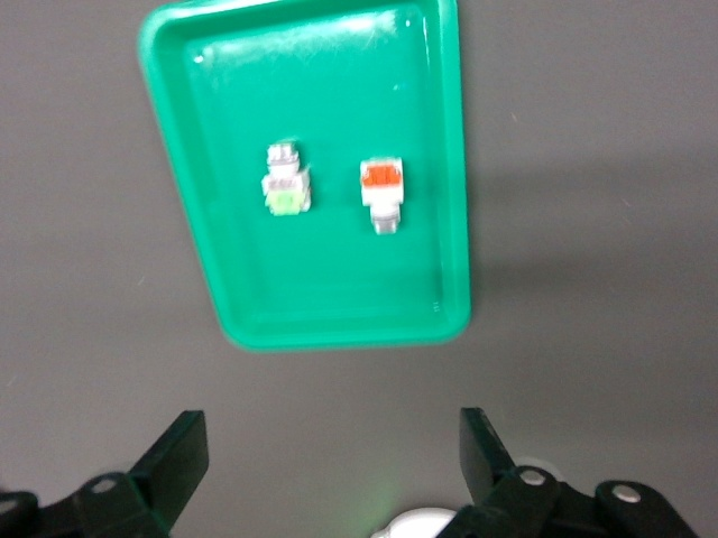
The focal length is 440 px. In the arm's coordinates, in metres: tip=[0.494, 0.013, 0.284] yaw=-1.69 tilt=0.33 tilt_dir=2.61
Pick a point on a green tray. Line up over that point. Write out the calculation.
Green tray: pixel (355, 79)
Going straight down, the gripper lands at: (389, 231)
Gap right in the picture ≈ -0.031 m
Gap up in the picture ≈ 0.133 m
Picture right, in the arm's axes = (cos(yaw), sin(yaw)) = (cos(-1.69), sin(-1.69)) = (-0.119, -0.993)
Picture up, in the arm's axes = (-sin(yaw), cos(yaw)) = (0.993, -0.119)
Move = gap right × picture right + gap up × picture up = -0.031 × (-0.119, -0.993) + 0.133 × (0.993, -0.119) = (0.136, 0.015) m
Goal = tip + move = (0.494, 0.013) + (0.136, 0.015) = (0.630, 0.028) m
Distance to move = √(0.136² + 0.015²) = 0.137 m
Lined up to begin with (within 0.02 m)? 0.137 ≥ 0.02, so no
